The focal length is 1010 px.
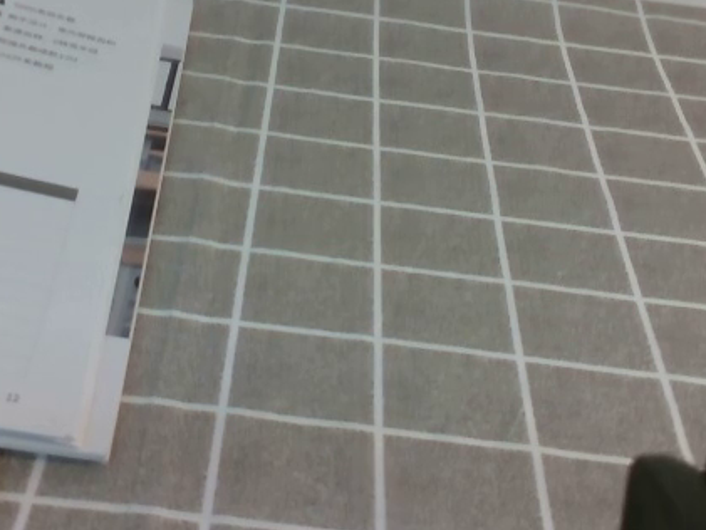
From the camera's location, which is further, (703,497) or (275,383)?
(275,383)

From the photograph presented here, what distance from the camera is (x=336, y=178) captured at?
42.5 centimetres

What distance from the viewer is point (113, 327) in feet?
1.09

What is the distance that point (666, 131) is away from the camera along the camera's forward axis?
49.8cm

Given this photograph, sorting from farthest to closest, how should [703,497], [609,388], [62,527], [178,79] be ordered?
[178,79] → [609,388] → [62,527] → [703,497]

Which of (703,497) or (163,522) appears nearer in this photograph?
(703,497)

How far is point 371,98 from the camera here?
1.572 ft

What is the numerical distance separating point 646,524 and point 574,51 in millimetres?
467

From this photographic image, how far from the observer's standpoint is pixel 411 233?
1.330 feet

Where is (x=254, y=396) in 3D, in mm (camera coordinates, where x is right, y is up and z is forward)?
(-32, -42, 326)

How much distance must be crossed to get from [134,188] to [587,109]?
232 mm

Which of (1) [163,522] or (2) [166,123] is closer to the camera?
(1) [163,522]

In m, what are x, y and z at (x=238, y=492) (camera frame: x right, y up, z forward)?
(-0.033, -0.067, 0.297)

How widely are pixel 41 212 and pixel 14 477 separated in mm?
106

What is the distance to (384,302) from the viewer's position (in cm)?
37.1

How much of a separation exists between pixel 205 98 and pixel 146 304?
139mm

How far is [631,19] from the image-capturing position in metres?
0.58

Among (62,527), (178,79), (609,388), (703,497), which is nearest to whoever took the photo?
(703,497)

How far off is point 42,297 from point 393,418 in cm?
12.0

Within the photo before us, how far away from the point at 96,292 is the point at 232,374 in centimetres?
5.4

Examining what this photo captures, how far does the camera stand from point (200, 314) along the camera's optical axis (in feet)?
1.15

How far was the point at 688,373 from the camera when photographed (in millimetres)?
370

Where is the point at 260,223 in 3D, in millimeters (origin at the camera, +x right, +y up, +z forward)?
(-36, 16, 393)
